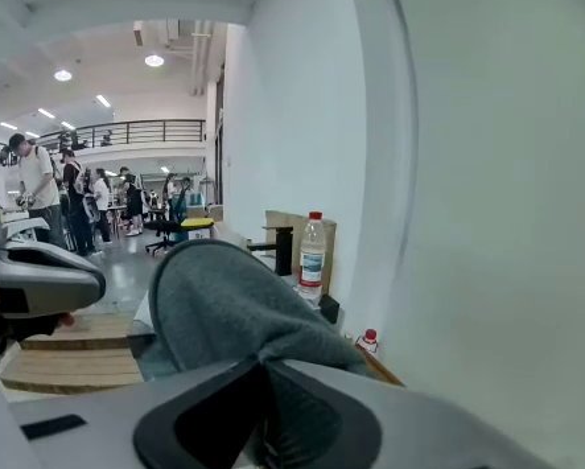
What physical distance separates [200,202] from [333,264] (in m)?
3.352

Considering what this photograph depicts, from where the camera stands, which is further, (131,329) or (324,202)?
(324,202)

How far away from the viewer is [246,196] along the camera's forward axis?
5.014 ft

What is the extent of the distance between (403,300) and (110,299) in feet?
6.771

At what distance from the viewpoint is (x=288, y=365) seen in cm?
9.1

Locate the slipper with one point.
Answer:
(222, 297)

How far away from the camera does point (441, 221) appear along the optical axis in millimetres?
463

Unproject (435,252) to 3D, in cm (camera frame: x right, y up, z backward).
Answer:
(37.5, -4.0, -47.6)

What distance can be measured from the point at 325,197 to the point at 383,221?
19.0 cm

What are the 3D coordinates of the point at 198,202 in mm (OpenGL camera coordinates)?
(-1668, 604, -3336)

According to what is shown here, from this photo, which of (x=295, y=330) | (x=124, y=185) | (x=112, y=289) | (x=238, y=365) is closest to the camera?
(x=238, y=365)

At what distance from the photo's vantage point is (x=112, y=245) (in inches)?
119.11

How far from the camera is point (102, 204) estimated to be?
112.71 inches

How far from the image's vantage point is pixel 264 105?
1.096 meters

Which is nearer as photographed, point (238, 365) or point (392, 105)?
point (238, 365)

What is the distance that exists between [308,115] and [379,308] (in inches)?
27.67

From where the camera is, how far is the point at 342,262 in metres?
0.554

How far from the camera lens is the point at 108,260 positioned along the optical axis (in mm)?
2191
